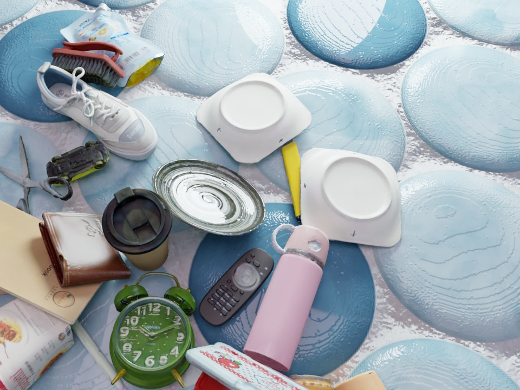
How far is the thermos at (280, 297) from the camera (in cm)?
69.2
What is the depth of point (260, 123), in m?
0.83
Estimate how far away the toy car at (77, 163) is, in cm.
80.8
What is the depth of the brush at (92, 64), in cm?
87.8
